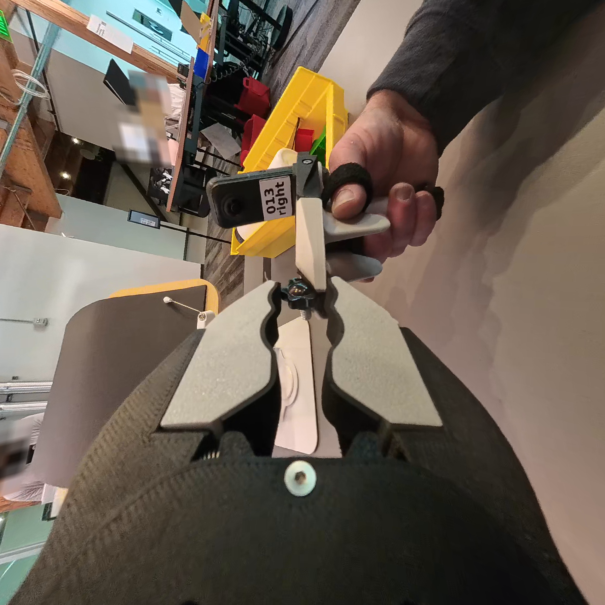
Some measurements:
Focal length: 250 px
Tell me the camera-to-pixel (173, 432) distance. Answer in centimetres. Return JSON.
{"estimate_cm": 6.1}
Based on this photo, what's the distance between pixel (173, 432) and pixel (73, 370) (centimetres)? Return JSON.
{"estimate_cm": 53.9}
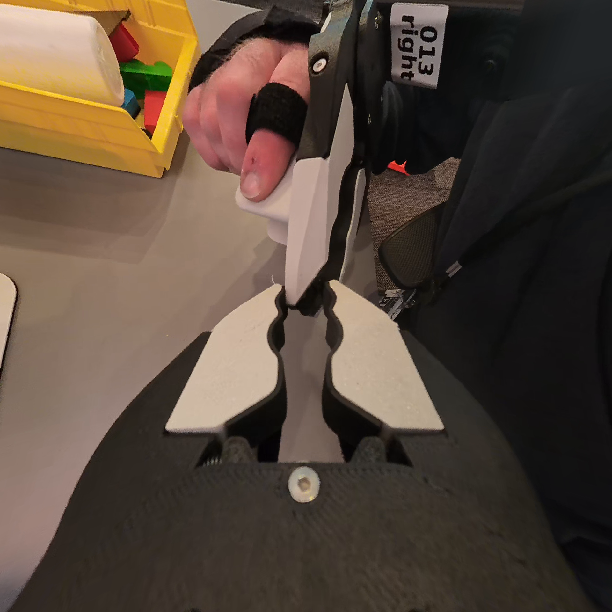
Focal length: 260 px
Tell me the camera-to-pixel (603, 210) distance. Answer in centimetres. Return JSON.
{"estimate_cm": 16.5}
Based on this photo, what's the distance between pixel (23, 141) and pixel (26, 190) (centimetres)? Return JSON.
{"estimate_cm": 5.4}
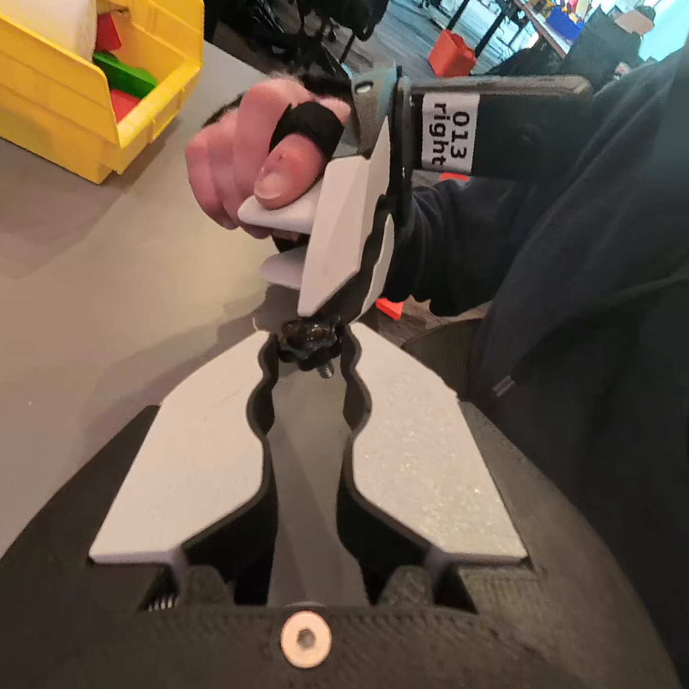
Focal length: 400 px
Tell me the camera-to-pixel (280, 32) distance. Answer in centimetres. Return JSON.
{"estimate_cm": 229.1}
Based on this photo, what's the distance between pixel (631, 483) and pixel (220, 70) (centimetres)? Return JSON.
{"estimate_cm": 64.3}
